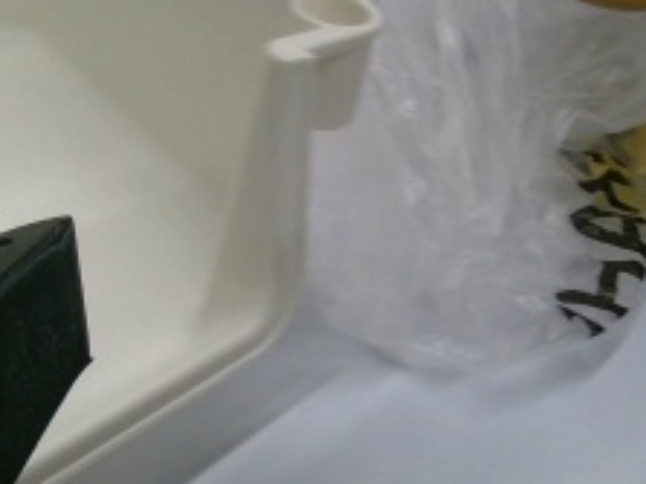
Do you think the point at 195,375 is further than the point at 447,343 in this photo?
No

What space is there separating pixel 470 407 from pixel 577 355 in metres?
0.04

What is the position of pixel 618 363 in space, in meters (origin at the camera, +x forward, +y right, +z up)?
(0.182, 0.085, -0.035)

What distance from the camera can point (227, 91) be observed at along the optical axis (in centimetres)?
17.2

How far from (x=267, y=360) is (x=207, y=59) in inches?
3.31

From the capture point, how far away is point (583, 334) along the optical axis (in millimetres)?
186

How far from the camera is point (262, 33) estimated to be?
0.502ft

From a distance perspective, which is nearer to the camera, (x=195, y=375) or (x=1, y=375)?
(x=1, y=375)

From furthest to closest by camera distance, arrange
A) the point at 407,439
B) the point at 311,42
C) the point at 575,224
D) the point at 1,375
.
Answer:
1. the point at 575,224
2. the point at 407,439
3. the point at 311,42
4. the point at 1,375

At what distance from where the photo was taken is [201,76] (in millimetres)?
177

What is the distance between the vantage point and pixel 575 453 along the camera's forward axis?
15.8 cm

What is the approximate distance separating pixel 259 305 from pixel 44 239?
6.0 cm

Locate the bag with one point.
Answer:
(467,175)

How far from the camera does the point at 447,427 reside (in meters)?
0.16

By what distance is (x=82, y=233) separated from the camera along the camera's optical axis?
178 millimetres

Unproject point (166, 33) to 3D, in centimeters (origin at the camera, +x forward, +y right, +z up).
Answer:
(18.2, -4.6, 6.1)

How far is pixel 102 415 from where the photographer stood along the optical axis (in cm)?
11.2
